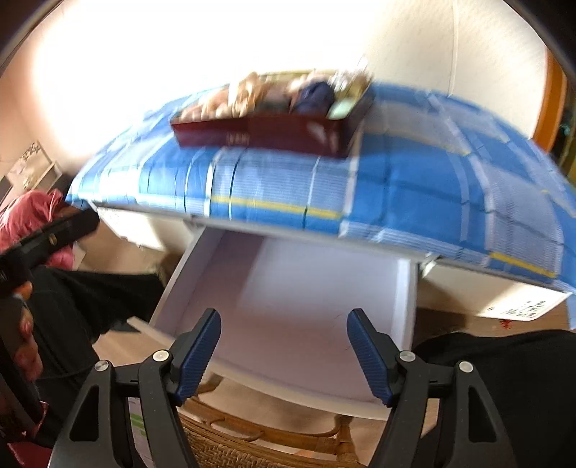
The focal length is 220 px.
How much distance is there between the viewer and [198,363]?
0.251ft

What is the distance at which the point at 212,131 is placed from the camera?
264 millimetres

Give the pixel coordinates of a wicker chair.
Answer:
(259, 442)

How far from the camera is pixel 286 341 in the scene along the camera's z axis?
1.253 feet

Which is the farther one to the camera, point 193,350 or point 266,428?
point 266,428

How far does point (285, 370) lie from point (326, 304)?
5.85 inches

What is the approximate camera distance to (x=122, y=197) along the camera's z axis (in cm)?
34.8

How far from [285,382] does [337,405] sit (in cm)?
15.0

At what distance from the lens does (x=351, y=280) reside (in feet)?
1.412

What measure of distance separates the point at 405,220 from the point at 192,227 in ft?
1.384

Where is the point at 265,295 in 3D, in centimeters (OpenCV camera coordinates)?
(-3.2, 9.1, 43.6)

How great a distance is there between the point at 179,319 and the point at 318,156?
1.339ft

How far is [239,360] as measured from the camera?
0.370 m

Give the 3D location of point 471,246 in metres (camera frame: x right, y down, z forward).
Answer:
(0.206, -0.003, 0.175)

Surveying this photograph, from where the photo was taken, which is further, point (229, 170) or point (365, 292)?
point (365, 292)

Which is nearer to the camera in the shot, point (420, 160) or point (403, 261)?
point (420, 160)

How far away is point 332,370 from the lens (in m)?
0.342

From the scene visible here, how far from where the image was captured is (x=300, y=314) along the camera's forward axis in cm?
40.7
